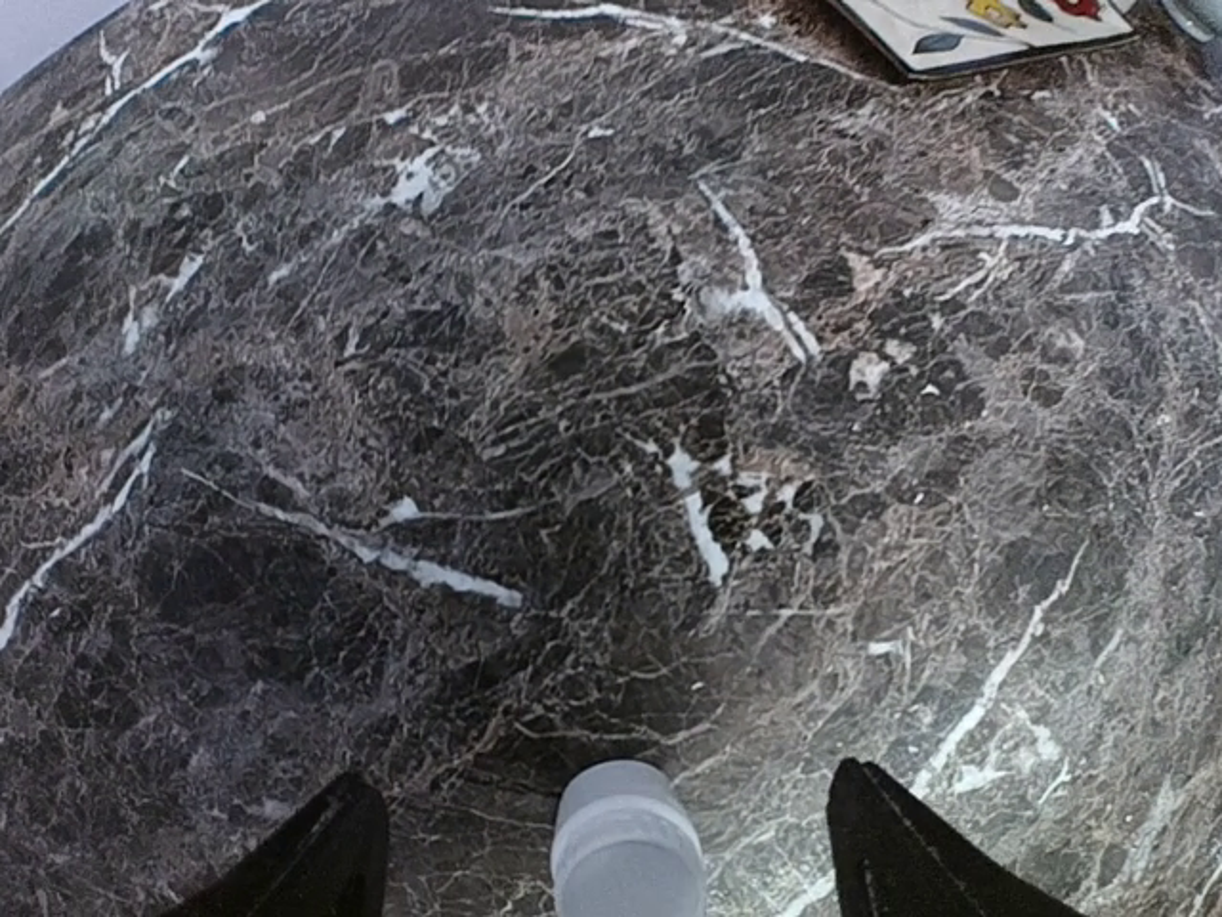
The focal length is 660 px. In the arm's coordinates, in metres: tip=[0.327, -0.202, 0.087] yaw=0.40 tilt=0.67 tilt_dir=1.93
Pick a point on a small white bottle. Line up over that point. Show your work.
Small white bottle: at (625, 849)
Where the gripper would land: (600, 733)
Gap right in the image ~ 0.003 m
Gap up in the image ~ -0.012 m
Image right, in the arm's axes = (cos(yaw), sin(yaw)) = (cos(0.40), sin(0.40)) = (0.921, 0.389)
Image up, in the arm's axes = (-sin(yaw), cos(yaw)) = (-0.389, 0.921)
Move = gap right * image right + gap up * image up = 0.003 * (0.921, 0.389) + (-0.012) * (-0.389, 0.921) = (0.007, -0.010) m
Goal = tip + move = (0.327, -0.202) + (0.007, -0.010) = (0.334, -0.212) m
Distance to move = sqrt(0.007**2 + (-0.010)**2) = 0.012 m
Already lined up (within 0.02 m)? 0.012 < 0.02, so yes
